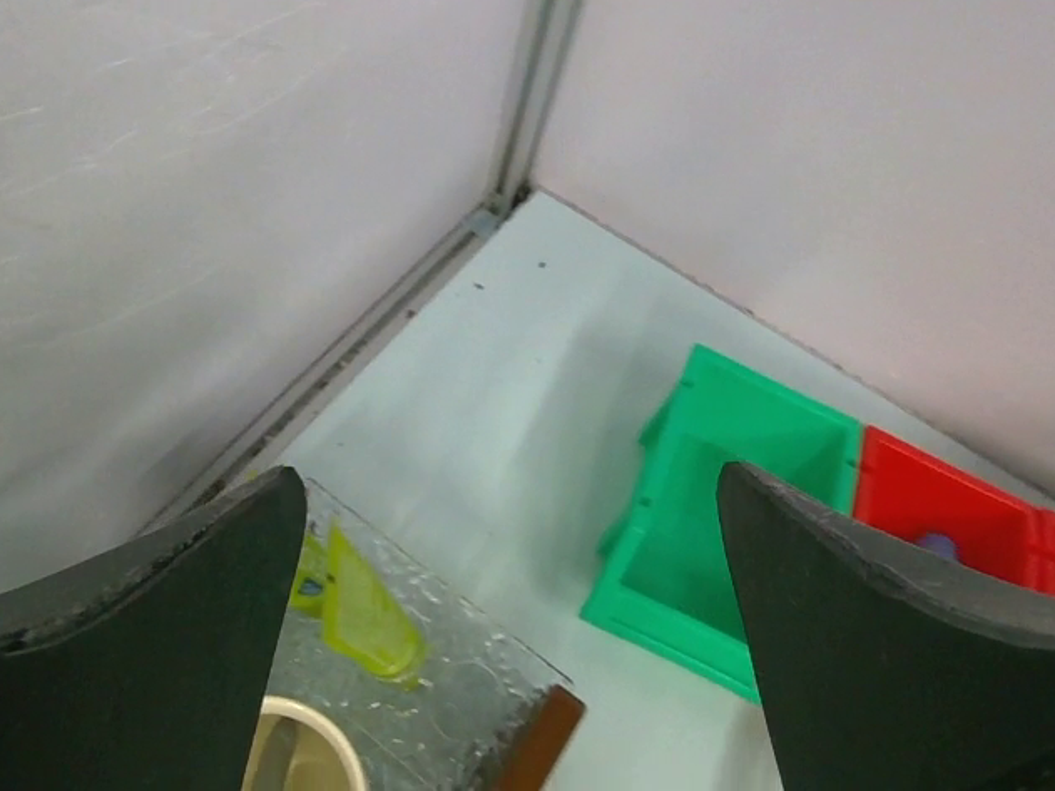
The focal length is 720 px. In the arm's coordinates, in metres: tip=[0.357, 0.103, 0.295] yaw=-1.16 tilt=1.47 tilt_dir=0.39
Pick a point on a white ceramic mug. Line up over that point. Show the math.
White ceramic mug: pixel (316, 733)
Where the gripper would land: (417, 697)
Offset right in the image ≈ -0.042 m
Offset up in the image ≈ -0.019 m
Image right, in the arm's axes = (cos(yaw), sin(yaw)) = (cos(-1.16), sin(-1.16)) = (0.399, -0.917)
Image up, in the arm's axes = (-sin(yaw), cos(yaw)) = (0.917, 0.399)
Move = offset right × image right + offset up × image up = -0.042 × (0.399, -0.917) + (-0.019) × (0.917, 0.399) = (-0.034, 0.031) m
New position = tip + move = (0.357, 0.103) + (-0.034, 0.031) = (0.323, 0.134) m
Length of the move = √((-0.034)² + 0.031²) = 0.046 m
Already lined up (within 0.02 m)? 0.046 ≥ 0.02, so no
